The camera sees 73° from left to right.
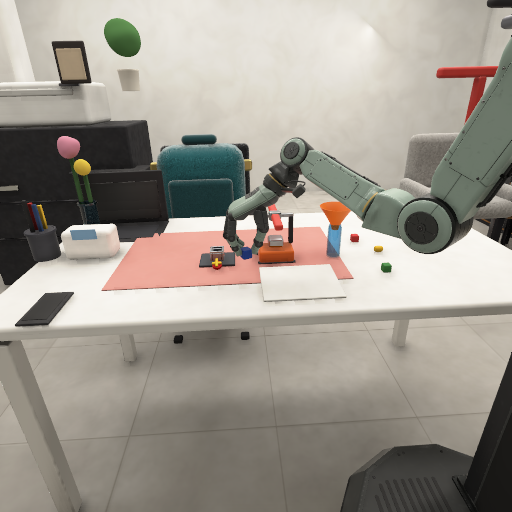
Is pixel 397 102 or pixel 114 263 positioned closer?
pixel 114 263

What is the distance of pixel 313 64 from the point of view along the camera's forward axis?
13.969 ft

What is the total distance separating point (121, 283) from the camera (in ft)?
3.292

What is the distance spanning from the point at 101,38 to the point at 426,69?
3.957 m

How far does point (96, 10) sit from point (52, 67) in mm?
841

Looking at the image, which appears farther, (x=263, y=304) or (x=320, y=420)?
(x=320, y=420)

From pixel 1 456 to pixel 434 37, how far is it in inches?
215.63

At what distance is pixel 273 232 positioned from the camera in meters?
1.349

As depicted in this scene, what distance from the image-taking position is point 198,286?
98.5cm

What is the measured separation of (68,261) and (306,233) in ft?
2.777

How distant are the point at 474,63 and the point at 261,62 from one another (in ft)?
8.811

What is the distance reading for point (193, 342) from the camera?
1945 millimetres

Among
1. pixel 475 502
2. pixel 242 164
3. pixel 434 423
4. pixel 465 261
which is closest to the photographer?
pixel 475 502

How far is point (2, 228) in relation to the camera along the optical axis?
94.90 inches

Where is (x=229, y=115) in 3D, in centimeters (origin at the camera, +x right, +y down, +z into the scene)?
(-34.0, -180.5, 444.6)

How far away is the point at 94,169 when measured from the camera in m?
2.280

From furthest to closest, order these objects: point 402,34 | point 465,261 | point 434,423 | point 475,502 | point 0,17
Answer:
1. point 402,34
2. point 0,17
3. point 434,423
4. point 465,261
5. point 475,502

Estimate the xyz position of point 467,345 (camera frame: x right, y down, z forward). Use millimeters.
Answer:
(1141, 483, 1868)

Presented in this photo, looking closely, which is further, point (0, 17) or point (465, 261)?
point (0, 17)

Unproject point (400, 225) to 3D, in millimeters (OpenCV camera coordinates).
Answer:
(259, -55, 620)

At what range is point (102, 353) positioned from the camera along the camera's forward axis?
1878 millimetres

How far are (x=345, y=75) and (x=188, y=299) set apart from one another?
14.270 ft

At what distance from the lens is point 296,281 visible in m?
0.979
